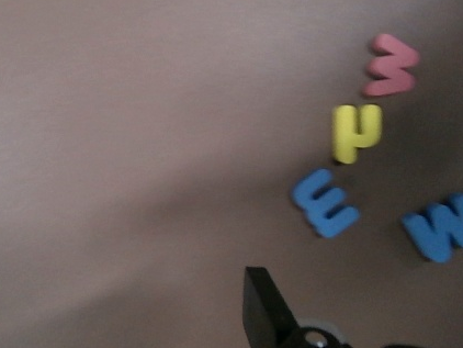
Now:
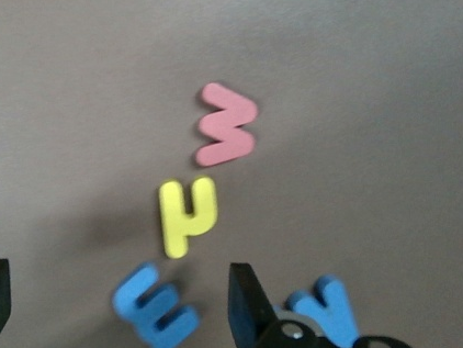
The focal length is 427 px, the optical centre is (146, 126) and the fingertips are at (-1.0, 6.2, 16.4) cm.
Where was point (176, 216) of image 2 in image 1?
[346, 134]
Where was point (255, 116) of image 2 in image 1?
[416, 61]
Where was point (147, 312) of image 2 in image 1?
[319, 202]
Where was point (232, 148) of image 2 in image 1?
[395, 84]
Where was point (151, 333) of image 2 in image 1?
[322, 219]
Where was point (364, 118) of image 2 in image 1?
out of view
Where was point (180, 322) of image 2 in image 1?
[345, 213]
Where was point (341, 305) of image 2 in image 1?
out of view
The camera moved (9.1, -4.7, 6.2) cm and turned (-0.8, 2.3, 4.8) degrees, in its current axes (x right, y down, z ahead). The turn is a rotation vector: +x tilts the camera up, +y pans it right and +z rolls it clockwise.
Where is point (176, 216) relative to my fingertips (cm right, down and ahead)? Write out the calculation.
In image 1: (346, 134)
Lens distortion: small
Corrected for the turn = (346, 134) rotated by (0.8, -2.3, -4.8) degrees = (325, 112)
Parallax in x = 325 - 176 = 149 px
Pixels from centre = 325 - 146 = 179 px
Depth = (focal length · move right - pixels from centre · move ahead) / parallax = (427 · 9.1 - 179 · 6.2) / 149 = (3885.7 - 1109.8) / 149 = 2775.9 / 149 = 18.6 cm
Right of the camera = (x - centre x) · depth / focal length = (176 - 146) · 18.6 / 427 = 1.3 cm
Down from the camera = (y - centre y) · depth / focal length = (216 - 126) · 18.6 / 427 = 3.9 cm
From the fingertips = (right, down, depth) - fingertips = (1.3, 3.9, 18.6) - (-1.0, 6.2, 16.4) = (2.3, -2.3, 2.2) cm
Between the fingers? no
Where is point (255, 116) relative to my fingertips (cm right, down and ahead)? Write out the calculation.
In image 1: (416, 61)
Lens distortion: small
Corrected for the turn = (416, 61) rotated by (0.8, -2.3, -4.8) degrees = (387, 35)
Parallax in x = 387 - 255 = 132 px
Pixels from centre = 387 - 146 = 241 px
Depth = (focal length · move right - pixels from centre · move ahead) / parallax = (427 · 9.1 - 241 · 6.2) / 132 = (3885.7 - 1494.2) / 132 = 2391.5 / 132 = 18.1 cm
Right of the camera = (x - centre x) · depth / focal length = (255 - 146) · 18.1 / 427 = 4.6 cm
Down from the camera = (y - centre y) · depth / focal length = (116 - 126) · 18.1 / 427 = -0.4 cm
From the fingertips = (right, down, depth) - fingertips = (4.6, -0.4, 18.1) - (-1.0, 6.2, 16.4) = (5.6, -6.6, 1.7) cm
Between the fingers? no
